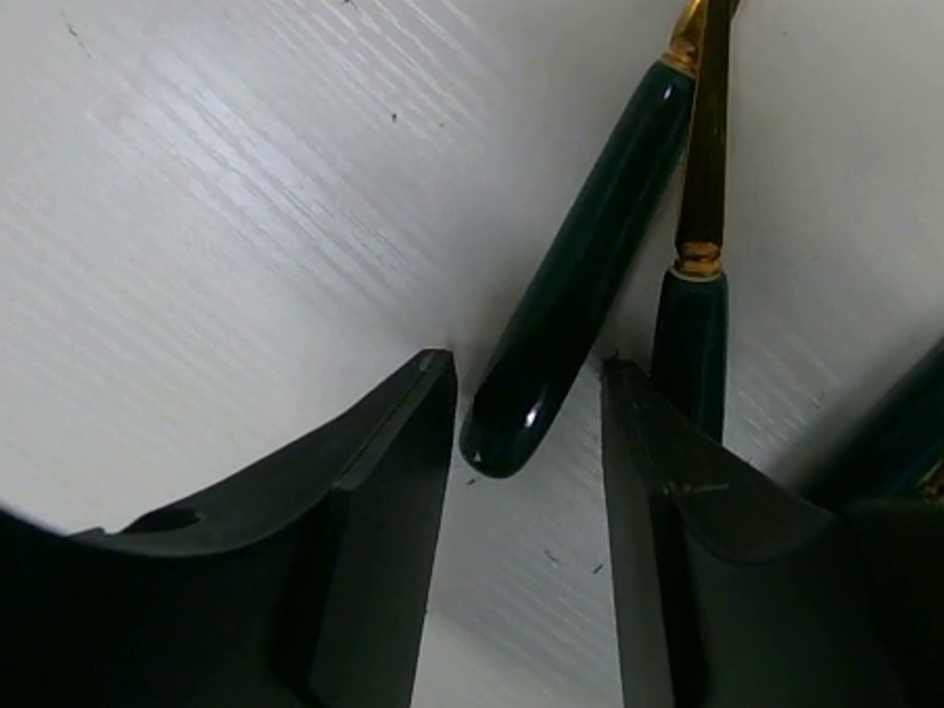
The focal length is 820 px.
sensor-to-dark green cutlery handle distance	14cm.
lateral gap from the gripper to the dark green cutlery handle	Right by 1cm.
